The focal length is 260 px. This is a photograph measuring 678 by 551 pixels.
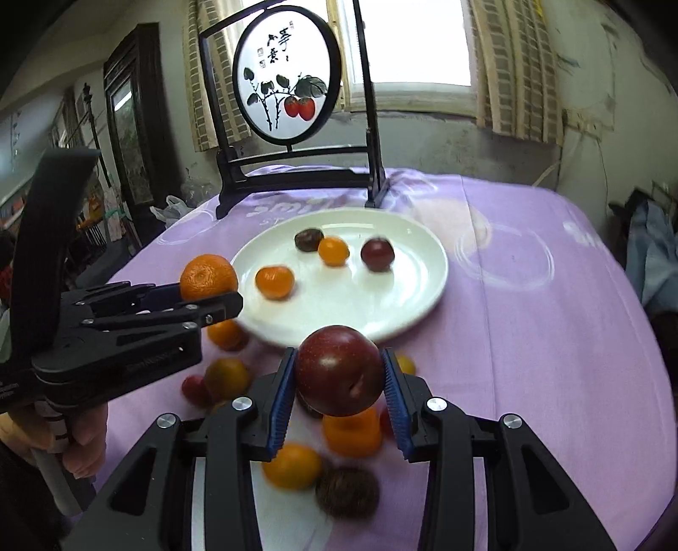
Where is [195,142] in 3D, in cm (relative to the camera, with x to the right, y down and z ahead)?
(-70.8, -71.1, 98.4)

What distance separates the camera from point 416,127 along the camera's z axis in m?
0.854

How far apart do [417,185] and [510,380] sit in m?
0.411

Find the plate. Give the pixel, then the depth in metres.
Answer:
(382,305), 0.263 metres

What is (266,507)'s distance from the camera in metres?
0.131

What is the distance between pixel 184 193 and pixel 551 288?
174.9cm

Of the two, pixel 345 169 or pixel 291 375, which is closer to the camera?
pixel 291 375

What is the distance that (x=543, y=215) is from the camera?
0.348m

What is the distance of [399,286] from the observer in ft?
0.914

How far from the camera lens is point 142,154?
1.042m

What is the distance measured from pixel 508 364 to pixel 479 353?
0.030 m

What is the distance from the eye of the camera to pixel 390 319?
0.800ft

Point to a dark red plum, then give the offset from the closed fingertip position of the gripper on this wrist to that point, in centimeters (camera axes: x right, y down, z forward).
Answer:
[339,371], offset (-0.2, -0.4, -3.2)

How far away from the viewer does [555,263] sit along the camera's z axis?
26.2cm

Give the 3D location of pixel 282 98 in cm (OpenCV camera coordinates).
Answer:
(-10.8, -35.1, 38.2)

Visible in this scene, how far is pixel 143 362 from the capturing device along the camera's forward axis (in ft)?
0.253

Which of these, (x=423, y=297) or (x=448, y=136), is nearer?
(x=423, y=297)

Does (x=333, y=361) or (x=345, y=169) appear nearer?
(x=333, y=361)

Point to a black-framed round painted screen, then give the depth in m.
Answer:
(288,85), 0.353 m

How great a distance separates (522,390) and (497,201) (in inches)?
14.21
